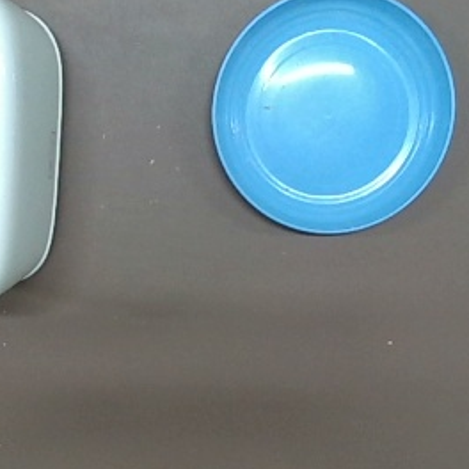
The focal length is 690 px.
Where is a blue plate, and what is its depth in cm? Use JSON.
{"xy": [336, 102], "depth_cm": 57.6}
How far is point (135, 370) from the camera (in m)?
0.637
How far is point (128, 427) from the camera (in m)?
0.649
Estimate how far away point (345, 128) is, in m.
0.581
